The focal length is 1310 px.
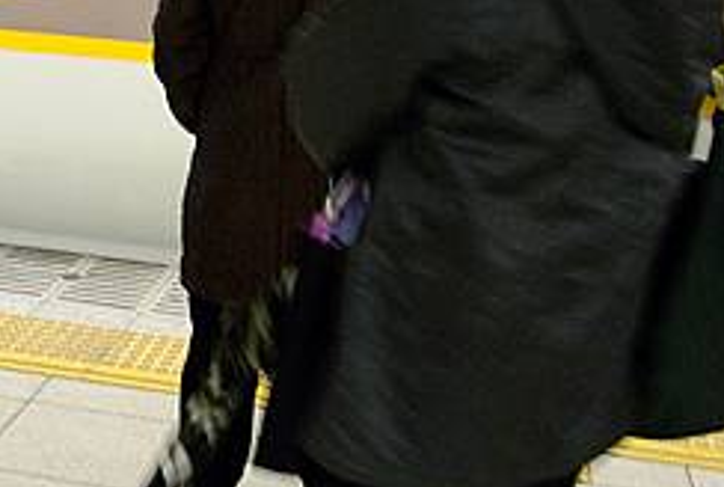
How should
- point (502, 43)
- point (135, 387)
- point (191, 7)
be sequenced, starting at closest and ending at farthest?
point (502, 43), point (191, 7), point (135, 387)

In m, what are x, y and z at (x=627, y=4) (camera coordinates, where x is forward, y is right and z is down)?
(1.33, 0.26, -0.24)

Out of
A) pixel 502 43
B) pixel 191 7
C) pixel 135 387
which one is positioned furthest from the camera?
pixel 135 387

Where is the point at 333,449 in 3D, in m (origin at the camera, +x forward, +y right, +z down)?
(1.45, -0.03, 0.22)

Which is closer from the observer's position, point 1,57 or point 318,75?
point 318,75

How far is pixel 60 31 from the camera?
13.1 feet

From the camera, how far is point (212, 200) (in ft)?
8.02

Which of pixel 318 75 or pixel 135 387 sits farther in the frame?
pixel 135 387

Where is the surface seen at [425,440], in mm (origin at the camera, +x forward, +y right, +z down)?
(1431, 64, 206)

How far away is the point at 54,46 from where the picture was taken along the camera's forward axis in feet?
13.2

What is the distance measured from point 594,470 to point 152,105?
5.56 feet

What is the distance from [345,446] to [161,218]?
288 cm

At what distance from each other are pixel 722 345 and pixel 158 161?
285 centimetres

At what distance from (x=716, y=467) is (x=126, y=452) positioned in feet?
4.79

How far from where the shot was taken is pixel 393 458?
1436 millimetres

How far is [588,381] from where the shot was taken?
1.46 metres

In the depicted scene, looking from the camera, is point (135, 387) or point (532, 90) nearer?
point (532, 90)

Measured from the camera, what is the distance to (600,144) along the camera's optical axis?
1381mm

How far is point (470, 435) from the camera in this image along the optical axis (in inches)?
56.5

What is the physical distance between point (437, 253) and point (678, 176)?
0.28 m

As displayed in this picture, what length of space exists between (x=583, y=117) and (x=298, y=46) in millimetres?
302

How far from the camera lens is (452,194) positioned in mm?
1368

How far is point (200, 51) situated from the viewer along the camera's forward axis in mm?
2406
